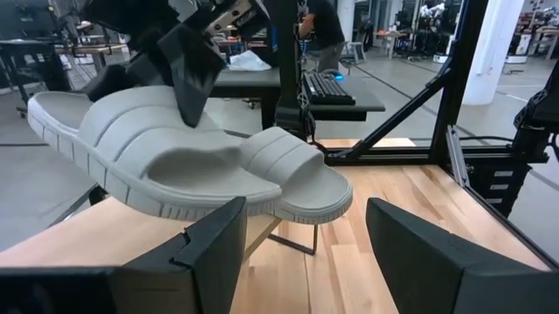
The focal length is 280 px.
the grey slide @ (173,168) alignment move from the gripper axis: 8.9 cm to the left, 2.0 cm down
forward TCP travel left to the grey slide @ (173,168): 9.2 cm
